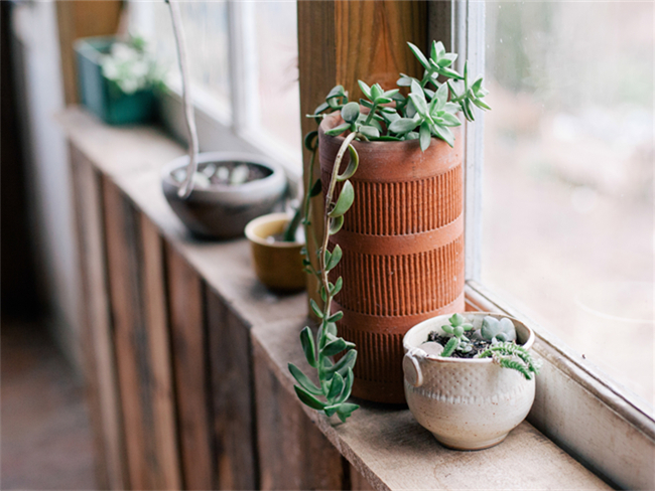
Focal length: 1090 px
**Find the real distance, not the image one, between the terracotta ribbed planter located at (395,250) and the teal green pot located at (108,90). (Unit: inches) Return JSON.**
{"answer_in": 43.4}

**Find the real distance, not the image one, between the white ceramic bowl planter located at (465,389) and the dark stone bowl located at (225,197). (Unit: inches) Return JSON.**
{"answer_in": 21.9}

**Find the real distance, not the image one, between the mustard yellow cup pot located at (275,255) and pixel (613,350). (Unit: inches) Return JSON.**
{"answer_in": 16.9}

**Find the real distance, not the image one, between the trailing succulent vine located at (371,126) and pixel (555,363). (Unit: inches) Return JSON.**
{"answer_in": 10.4}

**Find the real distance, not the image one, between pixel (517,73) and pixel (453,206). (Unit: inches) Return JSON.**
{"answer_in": 5.7}

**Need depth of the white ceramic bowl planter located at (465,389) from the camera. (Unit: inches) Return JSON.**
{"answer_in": 35.2}

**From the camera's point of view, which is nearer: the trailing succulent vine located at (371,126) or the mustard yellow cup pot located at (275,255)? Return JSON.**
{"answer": "trailing succulent vine"}

